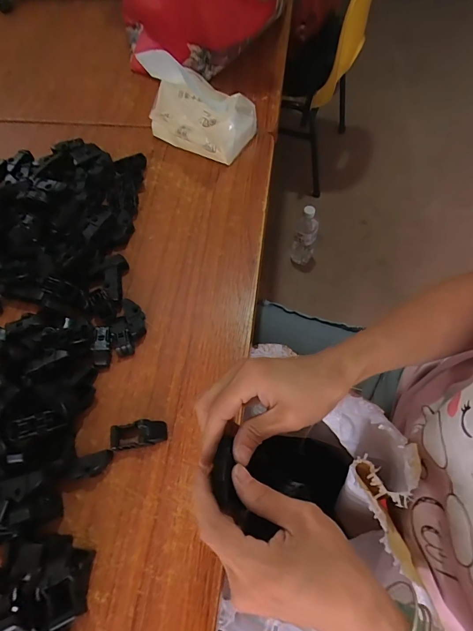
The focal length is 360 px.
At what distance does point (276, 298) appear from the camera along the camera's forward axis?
1.115m

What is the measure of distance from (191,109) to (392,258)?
35.85 inches

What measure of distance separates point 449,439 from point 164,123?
1.653 ft

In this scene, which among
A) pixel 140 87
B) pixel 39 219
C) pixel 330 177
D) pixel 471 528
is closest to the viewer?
pixel 471 528

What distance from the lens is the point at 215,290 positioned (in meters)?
0.410

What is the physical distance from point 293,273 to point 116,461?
34.96 inches

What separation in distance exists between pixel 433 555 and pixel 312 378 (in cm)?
19.5

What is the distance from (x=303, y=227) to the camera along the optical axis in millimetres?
1111

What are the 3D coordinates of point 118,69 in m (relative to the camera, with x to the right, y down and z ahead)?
(-0.203, -0.424, 0.613)

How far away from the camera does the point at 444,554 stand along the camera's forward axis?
290 mm

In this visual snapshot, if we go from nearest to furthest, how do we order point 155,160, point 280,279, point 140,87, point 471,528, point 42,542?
1. point 471,528
2. point 42,542
3. point 155,160
4. point 140,87
5. point 280,279

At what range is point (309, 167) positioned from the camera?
47.88 inches

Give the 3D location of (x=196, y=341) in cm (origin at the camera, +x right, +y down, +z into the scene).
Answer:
(-4.3, 2.8, 38.3)

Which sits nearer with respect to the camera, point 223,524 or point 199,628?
point 223,524

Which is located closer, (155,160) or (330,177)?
(155,160)

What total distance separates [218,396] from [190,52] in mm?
597

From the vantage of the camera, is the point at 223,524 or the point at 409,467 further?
the point at 409,467

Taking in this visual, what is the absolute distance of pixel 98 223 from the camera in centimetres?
42.1

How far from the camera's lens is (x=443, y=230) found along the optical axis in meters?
1.182

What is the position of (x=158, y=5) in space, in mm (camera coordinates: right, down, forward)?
(-119, -471, 541)

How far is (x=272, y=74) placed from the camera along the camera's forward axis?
1.935 feet

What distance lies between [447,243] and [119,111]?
1088 millimetres

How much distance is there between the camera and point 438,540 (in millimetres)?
296
